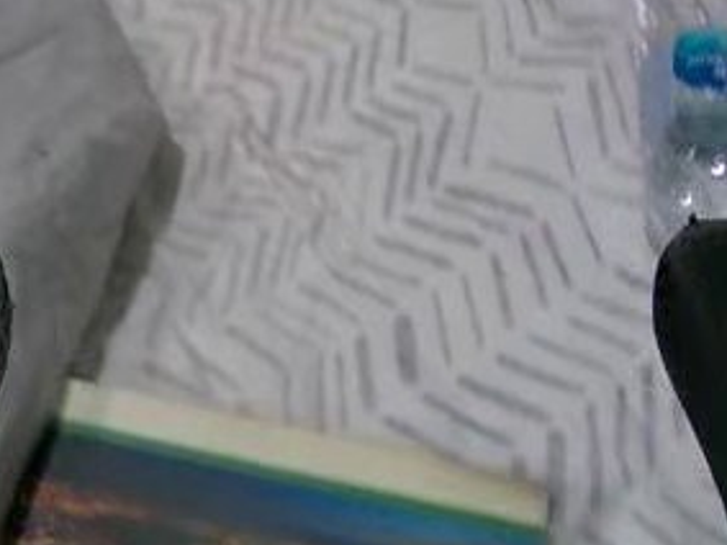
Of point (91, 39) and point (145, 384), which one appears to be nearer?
point (145, 384)

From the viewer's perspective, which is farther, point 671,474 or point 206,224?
point 206,224

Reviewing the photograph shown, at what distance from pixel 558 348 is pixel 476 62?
0.160m

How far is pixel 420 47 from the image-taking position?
1.749 feet

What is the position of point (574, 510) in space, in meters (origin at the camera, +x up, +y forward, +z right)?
(-0.089, 0.408, 0.079)

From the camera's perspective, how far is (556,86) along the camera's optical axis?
1.651 feet

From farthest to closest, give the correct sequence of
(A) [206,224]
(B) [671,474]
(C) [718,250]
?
(A) [206,224] → (B) [671,474] → (C) [718,250]

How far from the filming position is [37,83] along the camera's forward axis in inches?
21.26

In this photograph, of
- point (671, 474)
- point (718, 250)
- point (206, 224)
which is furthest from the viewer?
point (206, 224)

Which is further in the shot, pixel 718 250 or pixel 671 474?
pixel 671 474

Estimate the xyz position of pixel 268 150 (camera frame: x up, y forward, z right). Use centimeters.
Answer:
(6.1, 51.9, -4.8)

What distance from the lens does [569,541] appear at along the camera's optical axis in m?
0.403

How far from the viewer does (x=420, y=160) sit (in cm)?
49.6

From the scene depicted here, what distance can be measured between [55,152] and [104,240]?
5.5 cm

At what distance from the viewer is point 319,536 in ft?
1.331

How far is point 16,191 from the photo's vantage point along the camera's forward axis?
43.9 centimetres

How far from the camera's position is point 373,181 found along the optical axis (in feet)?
1.625

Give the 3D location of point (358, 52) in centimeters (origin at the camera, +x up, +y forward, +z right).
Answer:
(11.5, 54.1, -0.3)

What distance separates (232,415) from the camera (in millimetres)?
431

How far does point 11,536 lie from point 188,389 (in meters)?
0.094

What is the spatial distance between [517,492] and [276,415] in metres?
0.104

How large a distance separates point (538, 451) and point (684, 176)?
0.463 feet

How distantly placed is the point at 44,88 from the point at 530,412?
0.992 ft
